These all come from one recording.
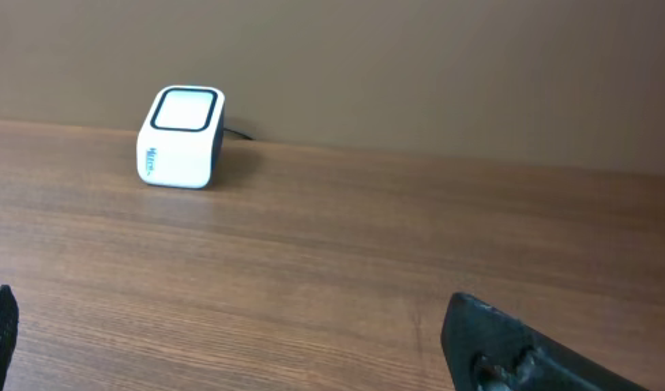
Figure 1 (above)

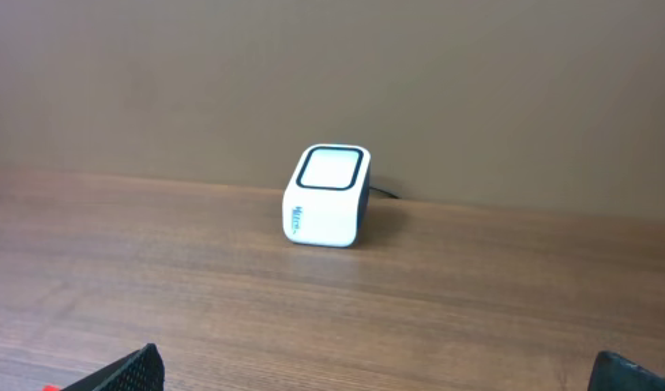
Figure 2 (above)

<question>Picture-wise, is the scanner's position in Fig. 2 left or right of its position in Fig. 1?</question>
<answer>Right</answer>
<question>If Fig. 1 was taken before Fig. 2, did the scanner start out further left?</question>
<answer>Yes</answer>
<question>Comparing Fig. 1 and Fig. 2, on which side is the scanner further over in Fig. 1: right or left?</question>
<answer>Left</answer>
